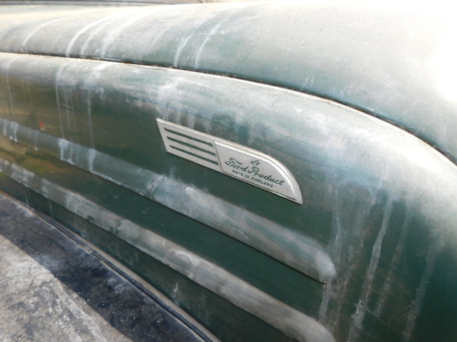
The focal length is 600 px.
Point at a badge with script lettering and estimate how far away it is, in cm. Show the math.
Position in the image: (230, 159)
Edges: (158, 126), (301, 194)
Apparent span = sqrt((301 - 158)^2 + (194 - 126)^2) = 158 px
Physical span ≈ 12.5 cm
Depth = focal length * physical span / apparent span = 600 * 12.5 / 158 = 47.5 cm
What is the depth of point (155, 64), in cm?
55.3
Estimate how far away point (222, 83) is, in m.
0.493
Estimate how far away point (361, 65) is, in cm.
44.1
